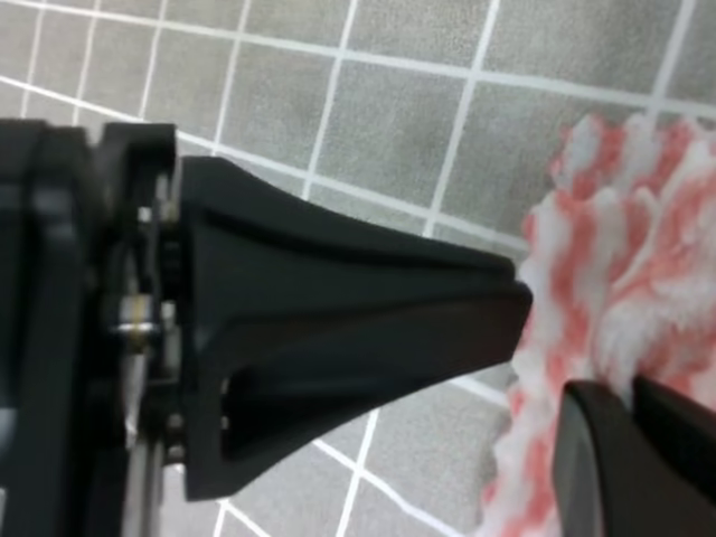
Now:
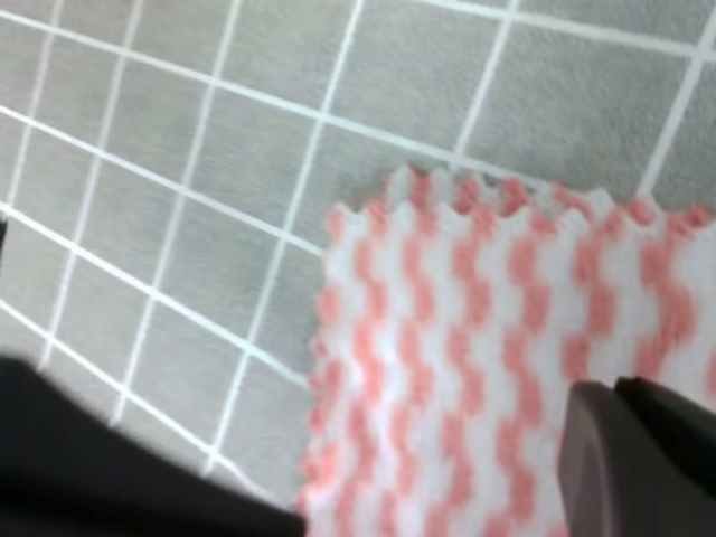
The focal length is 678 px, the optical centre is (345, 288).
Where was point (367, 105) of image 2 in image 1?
[532, 54]
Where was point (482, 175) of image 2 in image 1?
[695, 117]
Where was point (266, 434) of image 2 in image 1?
[422, 444]
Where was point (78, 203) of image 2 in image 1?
hidden
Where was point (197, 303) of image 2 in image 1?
hidden
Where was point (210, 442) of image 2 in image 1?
[354, 455]
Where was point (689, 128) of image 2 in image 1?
out of view
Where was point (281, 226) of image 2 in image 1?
[428, 205]
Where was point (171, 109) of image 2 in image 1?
[292, 91]
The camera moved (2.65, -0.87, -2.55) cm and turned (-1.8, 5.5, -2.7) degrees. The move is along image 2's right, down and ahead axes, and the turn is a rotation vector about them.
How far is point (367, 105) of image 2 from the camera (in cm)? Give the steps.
Match in image 1: (532, 54)
Lens distortion: small
With the camera's turn undone = (532, 54) rotated by (1.8, -5.5, 2.7) degrees = (476, 43)
Shift in x = 476 - 367 = 109 px
Pixels from centre = 476 - 345 = 131 px
Depth = (focal length * move right - pixels from centre * move ahead) / shift = (678 * 2.65 - 131 * (-2.55)) / 109 = (1796.7 - (-334.05)) / 109 = 2130.75 / 109 = 19.5 cm
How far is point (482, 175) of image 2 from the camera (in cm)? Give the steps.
Match in image 1: (695, 117)
Lens distortion: small
With the camera's turn undone = (695, 117) rotated by (1.8, -5.5, 2.7) degrees = (626, 117)
Shift in x = 626 - 482 = 144 px
Pixels from centre = 626 - 345 = 281 px
Depth = (focal length * move right - pixels from centre * move ahead) / shift = (678 * 2.65 - 281 * (-2.55)) / 144 = (1796.7 - (-716.55)) / 144 = 2513.25 / 144 = 17.5 cm
